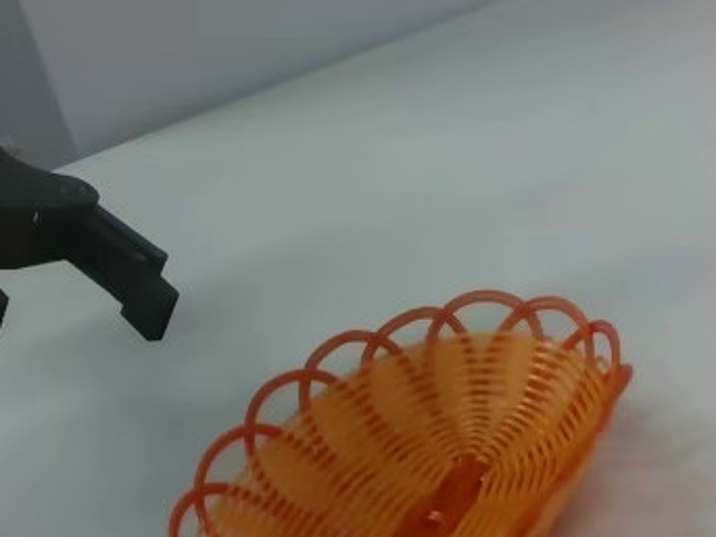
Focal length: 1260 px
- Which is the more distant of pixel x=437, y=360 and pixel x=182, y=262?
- Pixel x=182, y=262.
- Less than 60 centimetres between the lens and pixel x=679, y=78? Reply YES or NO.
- NO.
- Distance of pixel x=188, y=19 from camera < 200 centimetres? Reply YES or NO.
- YES.
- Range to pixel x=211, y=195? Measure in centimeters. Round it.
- Approximately 74 centimetres.
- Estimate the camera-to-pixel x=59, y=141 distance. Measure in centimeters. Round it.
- Approximately 89 centimetres.
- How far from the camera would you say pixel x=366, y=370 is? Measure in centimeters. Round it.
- Approximately 46 centimetres.
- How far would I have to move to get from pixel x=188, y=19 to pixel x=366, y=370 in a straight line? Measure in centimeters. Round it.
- Approximately 46 centimetres.
